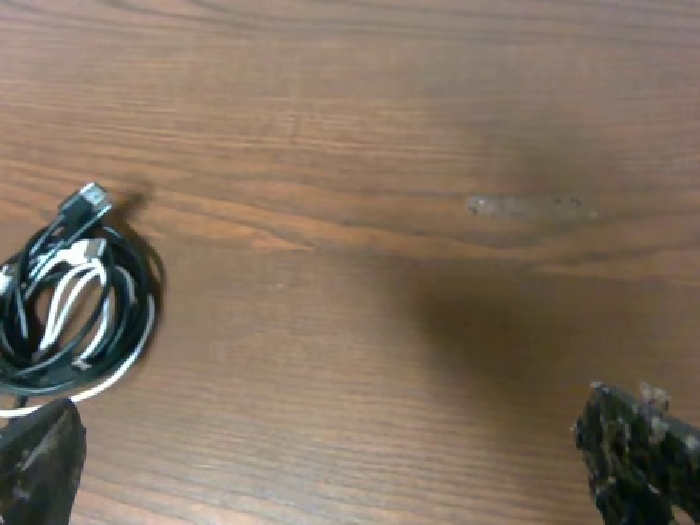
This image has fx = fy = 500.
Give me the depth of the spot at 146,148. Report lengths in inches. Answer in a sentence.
The spot at 146,148 is at a depth of 14.6 inches.

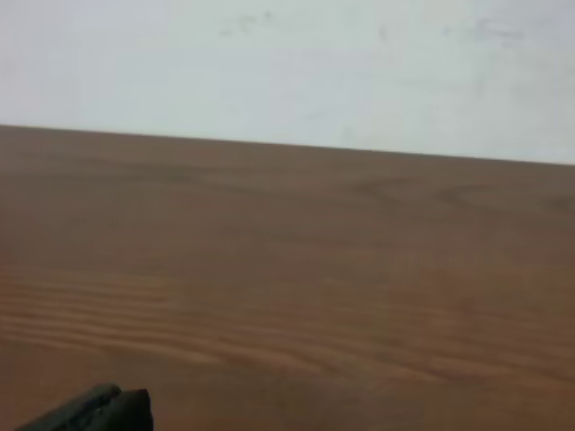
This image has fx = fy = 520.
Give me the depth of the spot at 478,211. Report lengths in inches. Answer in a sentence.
The spot at 478,211 is at a depth of 18.9 inches.

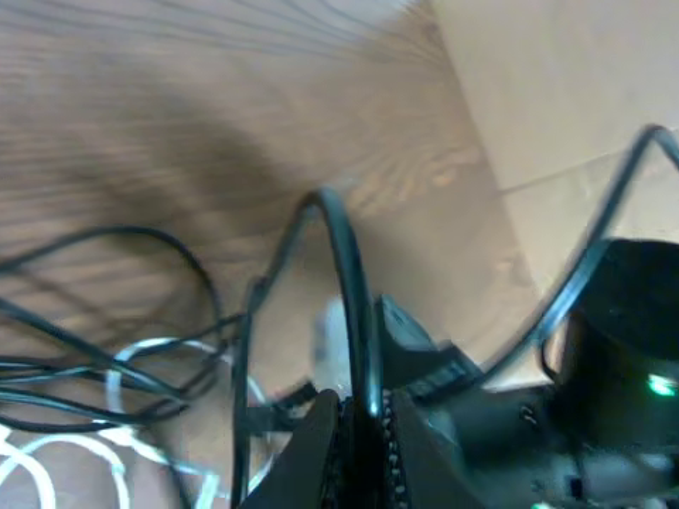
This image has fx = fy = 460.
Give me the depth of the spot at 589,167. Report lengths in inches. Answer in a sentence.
The spot at 589,167 is at a depth of 31.0 inches.

